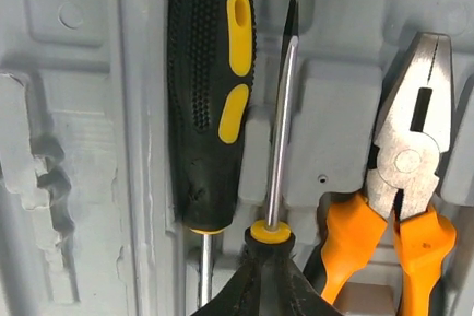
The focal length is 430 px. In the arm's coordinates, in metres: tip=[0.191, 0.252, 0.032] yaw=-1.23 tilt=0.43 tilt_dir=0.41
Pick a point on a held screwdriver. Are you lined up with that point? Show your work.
Held screwdriver: pixel (280, 124)
Where the gripper would land: (269, 251)
Error right in the picture ≈ 0.004 m
Error up in the picture ≈ 0.050 m
Picture right, in the arm's axes = (cos(yaw), sin(yaw)) = (cos(-1.23), sin(-1.23)) = (0.334, -0.942)
Picture up, in the arm's axes = (-sin(yaw), cos(yaw)) = (0.942, 0.334)
Move = error right × picture right + error up × picture up = 0.004 × (0.334, -0.942) + 0.050 × (0.942, 0.334) = (0.048, 0.013) m
Goal = tip + move = (0.191, 0.252) + (0.048, 0.013) = (0.239, 0.265) m
Distance to move = √(0.048² + 0.013²) = 0.050 m
Lined up (within 0.02 m)? 0.050 ≥ 0.02, so no
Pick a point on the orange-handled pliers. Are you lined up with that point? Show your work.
Orange-handled pliers: pixel (405, 167)
Where the gripper would land: (269, 251)
Error right in the picture ≈ 0.046 m
Error up in the picture ≈ 0.034 m
Picture right, in the arm's axes = (cos(yaw), sin(yaw)) = (cos(-1.23), sin(-1.23)) = (0.334, -0.942)
Picture up, in the arm's axes = (-sin(yaw), cos(yaw)) = (0.942, 0.334)
Move = error right × picture right + error up × picture up = 0.046 × (0.334, -0.942) + 0.034 × (0.942, 0.334) = (0.047, -0.032) m
Goal = tip + move = (0.191, 0.252) + (0.047, -0.032) = (0.238, 0.220) m
Distance to move = √(0.047² + (-0.032)²) = 0.057 m
Lined up (within 0.02 m)? 0.057 ≥ 0.02, so no
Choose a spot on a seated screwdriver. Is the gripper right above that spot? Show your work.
Seated screwdriver: pixel (208, 91)
Where the gripper would land: (269, 251)
Error right in the picture ≈ -0.017 m
Error up in the picture ≈ 0.059 m
Picture right, in the arm's axes = (cos(yaw), sin(yaw)) = (cos(-1.23), sin(-1.23)) = (0.334, -0.942)
Picture up, in the arm's axes = (-sin(yaw), cos(yaw)) = (0.942, 0.334)
Move = error right × picture right + error up × picture up = -0.017 × (0.334, -0.942) + 0.059 × (0.942, 0.334) = (0.050, 0.036) m
Goal = tip + move = (0.191, 0.252) + (0.050, 0.036) = (0.241, 0.288) m
Distance to move = √(0.050² + 0.036²) = 0.062 m
Lined up (within 0.02 m)? 0.062 ≥ 0.02, so no
